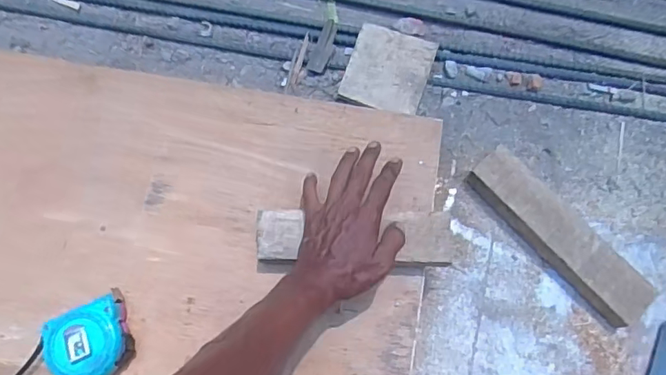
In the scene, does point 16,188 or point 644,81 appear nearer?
point 16,188

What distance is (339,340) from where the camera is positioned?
1.795ft

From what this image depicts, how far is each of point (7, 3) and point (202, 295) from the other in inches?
21.43

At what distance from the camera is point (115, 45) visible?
0.73m

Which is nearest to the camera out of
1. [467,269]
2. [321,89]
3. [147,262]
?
[147,262]

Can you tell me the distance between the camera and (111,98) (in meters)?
0.63

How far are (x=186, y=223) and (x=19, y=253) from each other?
18.8 cm

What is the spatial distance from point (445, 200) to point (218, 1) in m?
0.43

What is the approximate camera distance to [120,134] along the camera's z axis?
61.3cm

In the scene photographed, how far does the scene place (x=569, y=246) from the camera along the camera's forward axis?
1.982 ft

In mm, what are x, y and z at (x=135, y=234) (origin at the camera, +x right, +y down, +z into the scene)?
(-223, 53, 584)

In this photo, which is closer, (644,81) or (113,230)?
(113,230)

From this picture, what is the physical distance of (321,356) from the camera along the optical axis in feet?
1.78

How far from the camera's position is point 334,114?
0.63 metres

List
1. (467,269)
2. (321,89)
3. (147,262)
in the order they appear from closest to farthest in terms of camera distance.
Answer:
(147,262), (467,269), (321,89)

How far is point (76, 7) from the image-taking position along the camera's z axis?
749 millimetres

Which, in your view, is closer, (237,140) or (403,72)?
(237,140)

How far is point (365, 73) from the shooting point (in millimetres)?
691

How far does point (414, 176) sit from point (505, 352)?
0.23 metres

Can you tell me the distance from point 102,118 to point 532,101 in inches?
21.63

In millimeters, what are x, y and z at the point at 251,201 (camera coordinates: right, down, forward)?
(-93, 16, 588)

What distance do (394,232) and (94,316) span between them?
0.31 metres

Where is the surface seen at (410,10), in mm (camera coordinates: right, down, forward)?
(110, -252, 736)
